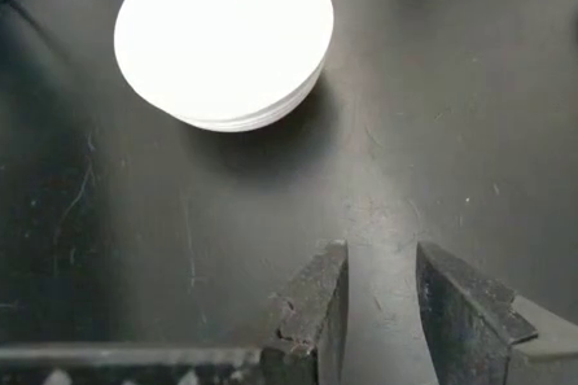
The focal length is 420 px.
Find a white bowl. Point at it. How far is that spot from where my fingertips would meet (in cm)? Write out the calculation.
Where the fingertips would meet: at (383, 258), depth: about 11.0 cm
White bowl: at (222, 35), depth: about 30.3 cm
Ahead = object depth - fingertip depth = 30.3 - 11.0 = 19.3 cm
Right of the fingertips: about -9.9 cm
Down from the fingertips: about -12.7 cm
Distance = sqrt(ahead^2 + right^2 + down^2) = sqrt(19.3^2 + (-9.9)^2 + (-12.7)^2) = 25.1 cm
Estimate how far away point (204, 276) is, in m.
0.299
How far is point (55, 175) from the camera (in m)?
0.325
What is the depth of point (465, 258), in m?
0.302
